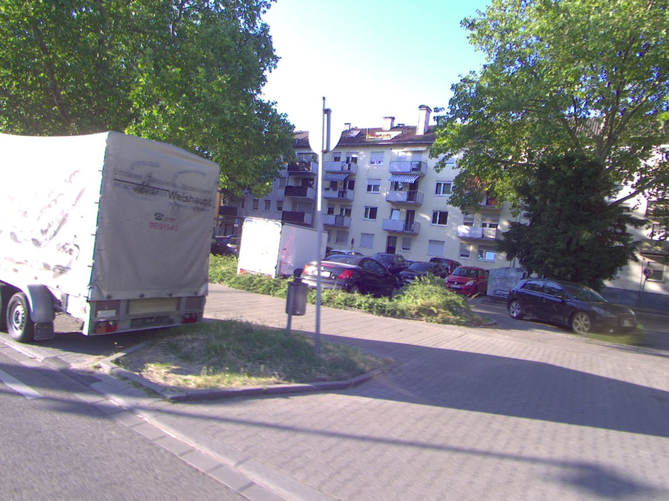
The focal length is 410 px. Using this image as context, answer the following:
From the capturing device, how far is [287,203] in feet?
160

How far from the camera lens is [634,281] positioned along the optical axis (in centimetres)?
3070

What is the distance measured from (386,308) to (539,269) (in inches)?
519

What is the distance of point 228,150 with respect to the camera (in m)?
12.8

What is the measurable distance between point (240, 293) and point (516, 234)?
16228mm

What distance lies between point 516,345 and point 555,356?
2.51ft

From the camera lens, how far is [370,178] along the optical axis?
43380mm

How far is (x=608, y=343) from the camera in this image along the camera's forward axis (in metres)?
10.6

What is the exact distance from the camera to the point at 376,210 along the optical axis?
47929mm

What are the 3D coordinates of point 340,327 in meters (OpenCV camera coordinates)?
(0.13, 1.43, 7.88)

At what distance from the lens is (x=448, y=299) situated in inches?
430

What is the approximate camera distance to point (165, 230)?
5190 mm

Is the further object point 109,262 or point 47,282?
point 47,282

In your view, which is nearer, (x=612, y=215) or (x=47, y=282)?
(x=47, y=282)

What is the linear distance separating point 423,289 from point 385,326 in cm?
337

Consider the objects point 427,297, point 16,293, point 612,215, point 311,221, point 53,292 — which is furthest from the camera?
point 311,221

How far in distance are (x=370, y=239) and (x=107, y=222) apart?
38908mm

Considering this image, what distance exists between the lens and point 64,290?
4.82 meters

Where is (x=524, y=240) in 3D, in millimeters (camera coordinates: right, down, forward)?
(9658, -502, 20728)

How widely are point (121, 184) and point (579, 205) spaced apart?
2336cm

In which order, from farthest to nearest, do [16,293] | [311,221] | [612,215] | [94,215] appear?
[311,221] → [612,215] → [16,293] → [94,215]

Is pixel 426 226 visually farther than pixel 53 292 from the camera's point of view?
Yes

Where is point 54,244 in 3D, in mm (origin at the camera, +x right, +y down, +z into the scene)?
(-3169, -64, 4773)
